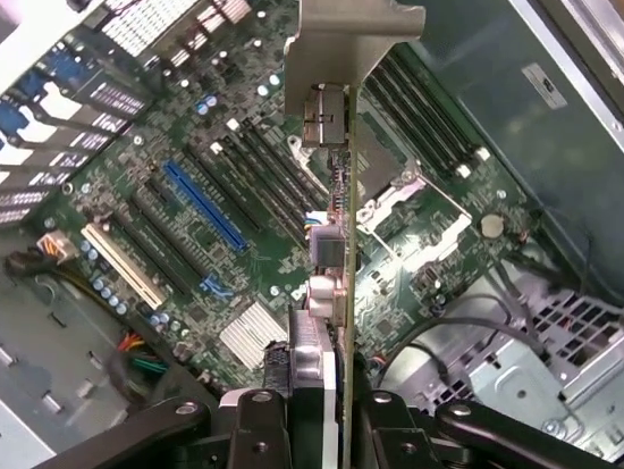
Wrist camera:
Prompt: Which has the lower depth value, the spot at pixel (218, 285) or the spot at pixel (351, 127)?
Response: the spot at pixel (351, 127)

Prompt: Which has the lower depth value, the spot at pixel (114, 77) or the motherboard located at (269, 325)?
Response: the spot at pixel (114, 77)

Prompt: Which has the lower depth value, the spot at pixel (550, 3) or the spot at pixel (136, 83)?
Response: the spot at pixel (550, 3)

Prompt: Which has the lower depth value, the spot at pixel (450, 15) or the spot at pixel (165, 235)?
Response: the spot at pixel (450, 15)

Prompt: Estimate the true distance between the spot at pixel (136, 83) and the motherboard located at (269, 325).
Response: approx. 0.211 metres

